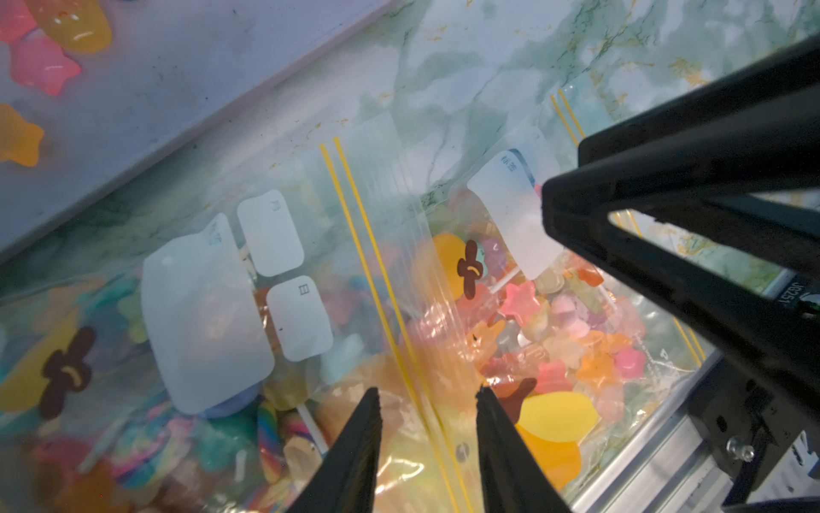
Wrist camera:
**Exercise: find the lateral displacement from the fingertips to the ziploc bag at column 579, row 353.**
8.4 centimetres to the right

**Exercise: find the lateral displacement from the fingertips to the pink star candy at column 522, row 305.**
5.0 centimetres to the right

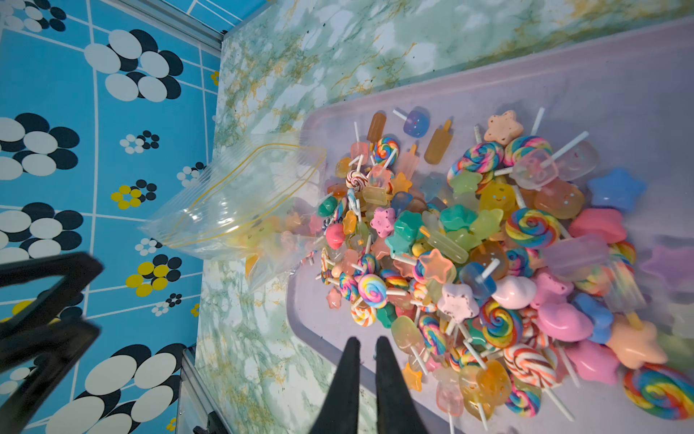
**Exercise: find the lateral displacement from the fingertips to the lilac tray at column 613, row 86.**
15.0 centimetres to the right

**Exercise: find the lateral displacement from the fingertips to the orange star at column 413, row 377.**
4.5 centimetres to the right

